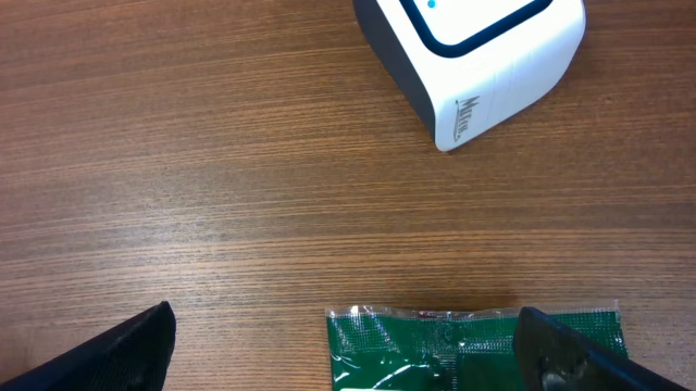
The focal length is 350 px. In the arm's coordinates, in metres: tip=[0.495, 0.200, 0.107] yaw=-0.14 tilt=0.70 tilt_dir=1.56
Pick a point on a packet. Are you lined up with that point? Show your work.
Packet: pixel (402, 349)
Going straight down, the gripper lands at: (365, 307)
Offset right in the image ≈ 0.019 m
Offset up in the image ≈ -0.021 m
Image right, in the arm's axes = (cos(yaw), sin(yaw)) = (cos(-0.14), sin(-0.14)) = (0.990, -0.140)
Image up, in the arm's axes = (-sin(yaw), cos(yaw)) = (0.140, 0.990)
Move = offset right × image right + offset up × image up = 0.019 × (0.990, -0.140) + (-0.021) × (0.140, 0.990) = (0.016, -0.023) m
Target = tip + move = (0.495, 0.200) + (0.016, -0.023) = (0.511, 0.177) m
Length of the move = √(0.016² + (-0.023)²) = 0.028 m
Lined up (within 0.02 m)? 0.028 ≥ 0.02, so no
